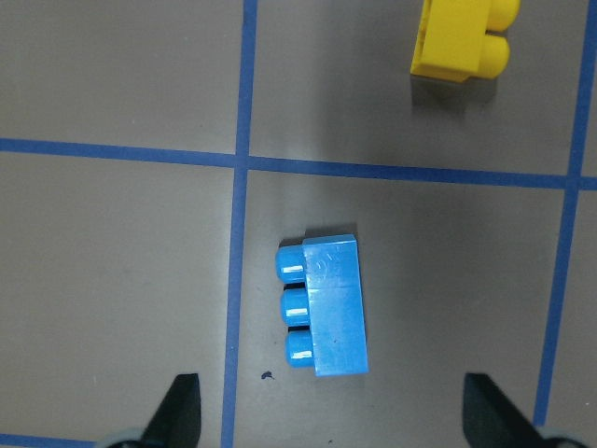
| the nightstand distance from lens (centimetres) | Not in the image. |
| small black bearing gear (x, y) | Not in this picture. |
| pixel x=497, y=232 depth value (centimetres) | 30 |
